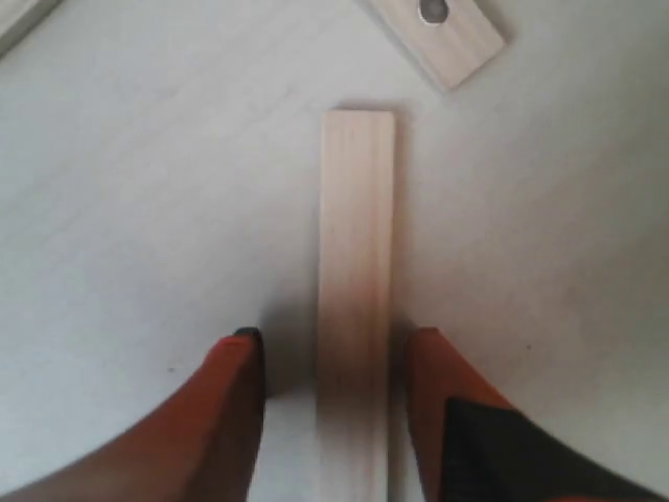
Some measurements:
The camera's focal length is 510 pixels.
Pixel (x=558, y=220) or pixel (x=120, y=469), which one's closer?

pixel (x=120, y=469)

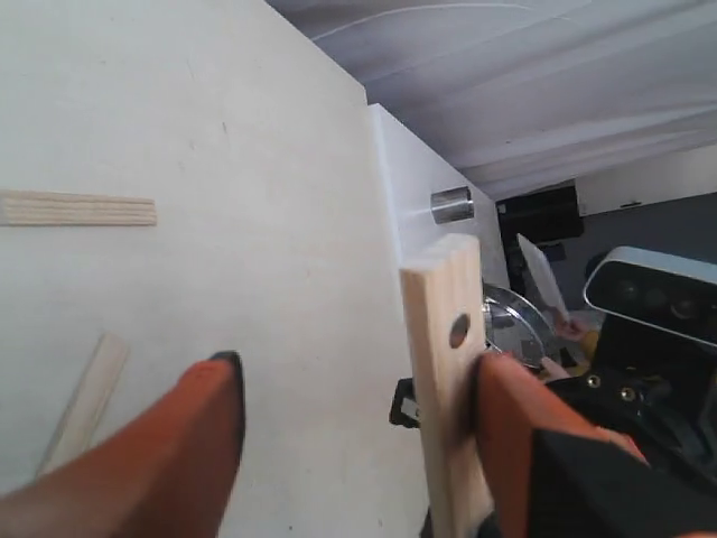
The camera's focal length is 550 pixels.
Pixel (x=417, y=221) or pixel (x=49, y=140), which one's closer?

pixel (x=49, y=140)

